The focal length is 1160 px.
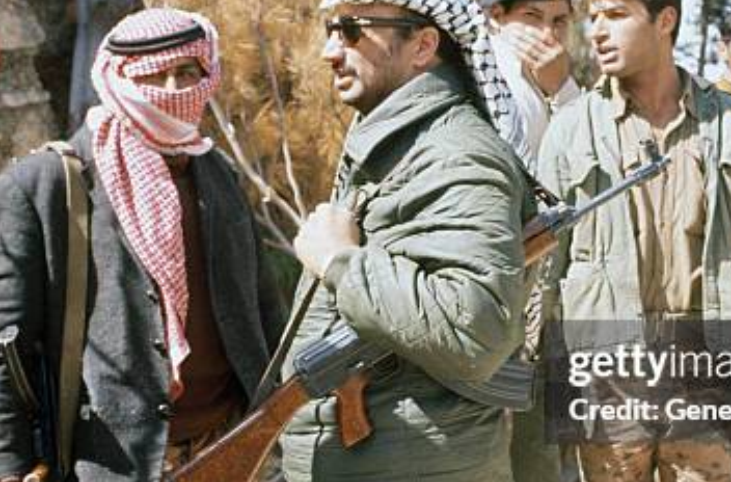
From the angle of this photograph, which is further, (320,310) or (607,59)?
(607,59)

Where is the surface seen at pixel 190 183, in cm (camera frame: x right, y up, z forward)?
(-43, 14, 289)

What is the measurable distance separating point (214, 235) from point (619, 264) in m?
1.22

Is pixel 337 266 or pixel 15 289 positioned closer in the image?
pixel 337 266

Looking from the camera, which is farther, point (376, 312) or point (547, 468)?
point (547, 468)

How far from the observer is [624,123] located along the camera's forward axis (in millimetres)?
3395

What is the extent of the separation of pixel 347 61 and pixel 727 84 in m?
3.73

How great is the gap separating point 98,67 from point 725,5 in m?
16.9

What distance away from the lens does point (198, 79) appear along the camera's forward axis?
2846 mm

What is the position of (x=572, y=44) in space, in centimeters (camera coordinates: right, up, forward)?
(104, 99, 578)

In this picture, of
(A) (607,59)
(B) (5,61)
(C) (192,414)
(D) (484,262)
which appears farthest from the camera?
(B) (5,61)

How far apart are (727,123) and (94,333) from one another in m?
1.90

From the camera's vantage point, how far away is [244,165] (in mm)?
4920

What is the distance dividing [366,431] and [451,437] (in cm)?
16

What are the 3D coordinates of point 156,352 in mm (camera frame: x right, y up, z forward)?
(-475, -253, 2667)

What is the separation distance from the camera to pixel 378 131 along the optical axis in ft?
6.91

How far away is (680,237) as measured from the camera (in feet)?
10.9

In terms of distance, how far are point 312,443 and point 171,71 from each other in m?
1.04

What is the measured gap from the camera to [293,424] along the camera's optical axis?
229 centimetres

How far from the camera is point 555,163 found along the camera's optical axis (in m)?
3.44

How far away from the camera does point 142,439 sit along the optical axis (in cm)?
261

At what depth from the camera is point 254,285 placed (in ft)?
9.52

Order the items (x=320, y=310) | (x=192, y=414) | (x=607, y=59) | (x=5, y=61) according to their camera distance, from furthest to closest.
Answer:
1. (x=5, y=61)
2. (x=607, y=59)
3. (x=192, y=414)
4. (x=320, y=310)
